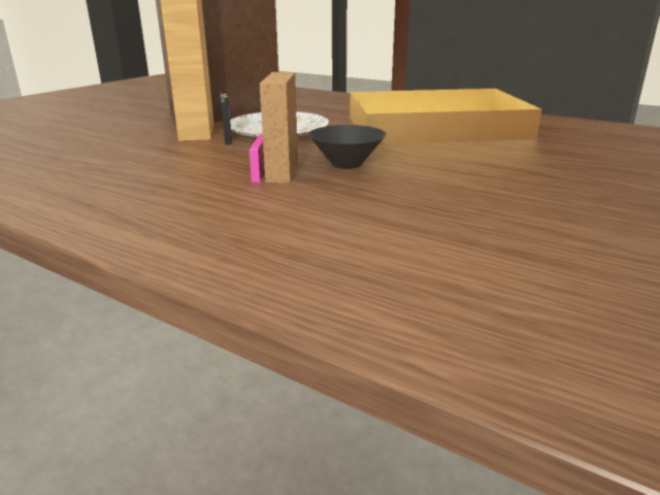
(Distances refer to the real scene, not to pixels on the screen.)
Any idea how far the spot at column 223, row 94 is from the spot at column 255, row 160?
18 cm
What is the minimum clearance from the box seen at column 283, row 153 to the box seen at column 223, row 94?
11 cm
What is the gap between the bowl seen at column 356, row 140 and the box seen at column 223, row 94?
14 cm
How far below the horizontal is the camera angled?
26°
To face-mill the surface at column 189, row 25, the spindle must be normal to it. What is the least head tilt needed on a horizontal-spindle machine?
0°
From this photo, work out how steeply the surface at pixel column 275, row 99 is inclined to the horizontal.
90°
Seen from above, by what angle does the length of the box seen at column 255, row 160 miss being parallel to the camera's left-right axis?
88°
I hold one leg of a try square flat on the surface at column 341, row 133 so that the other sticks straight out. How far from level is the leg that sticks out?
37°
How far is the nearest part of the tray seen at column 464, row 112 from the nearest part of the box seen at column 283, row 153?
12 cm
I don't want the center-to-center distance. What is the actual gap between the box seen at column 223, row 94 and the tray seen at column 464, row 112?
19 cm
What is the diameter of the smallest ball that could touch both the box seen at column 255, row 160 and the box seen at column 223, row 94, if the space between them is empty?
11 cm
